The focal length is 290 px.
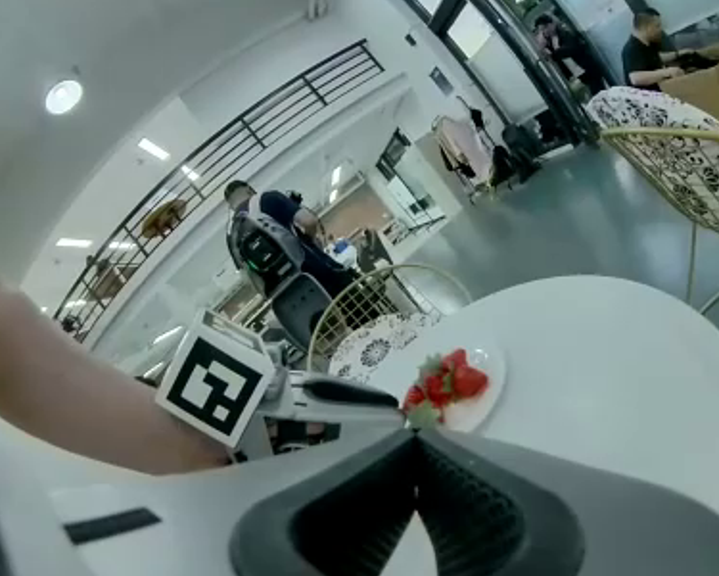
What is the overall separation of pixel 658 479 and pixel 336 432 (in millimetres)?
221

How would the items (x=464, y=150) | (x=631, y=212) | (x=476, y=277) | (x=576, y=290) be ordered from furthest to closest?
(x=464, y=150), (x=476, y=277), (x=631, y=212), (x=576, y=290)

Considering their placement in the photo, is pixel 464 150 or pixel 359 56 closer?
pixel 464 150

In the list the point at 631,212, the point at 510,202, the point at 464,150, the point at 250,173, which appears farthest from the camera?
the point at 250,173

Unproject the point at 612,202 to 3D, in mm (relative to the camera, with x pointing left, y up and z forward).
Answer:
(-1861, 678, 1614)

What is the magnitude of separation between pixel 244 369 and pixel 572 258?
2.081 meters

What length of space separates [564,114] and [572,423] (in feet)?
13.558

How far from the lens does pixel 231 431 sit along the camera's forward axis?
0.181 m

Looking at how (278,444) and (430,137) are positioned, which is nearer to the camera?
(278,444)

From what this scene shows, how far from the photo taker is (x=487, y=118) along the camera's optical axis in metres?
3.556

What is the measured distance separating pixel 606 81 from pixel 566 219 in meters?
1.859

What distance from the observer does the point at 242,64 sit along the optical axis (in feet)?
13.982

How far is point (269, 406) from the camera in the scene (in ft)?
0.686

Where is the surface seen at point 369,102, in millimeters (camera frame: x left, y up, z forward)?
(-56, 3159, 4534)

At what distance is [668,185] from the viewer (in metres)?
0.365

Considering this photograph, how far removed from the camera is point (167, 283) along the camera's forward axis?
4.509 metres

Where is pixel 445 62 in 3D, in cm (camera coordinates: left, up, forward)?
(-109.3, 328.7, 346.5)

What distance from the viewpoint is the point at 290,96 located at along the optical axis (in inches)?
175.97

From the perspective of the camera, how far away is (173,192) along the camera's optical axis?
449.0 centimetres

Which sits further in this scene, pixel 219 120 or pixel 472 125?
pixel 219 120

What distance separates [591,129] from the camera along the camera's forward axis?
2541mm

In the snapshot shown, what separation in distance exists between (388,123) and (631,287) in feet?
18.577

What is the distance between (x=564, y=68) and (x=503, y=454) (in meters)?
4.041
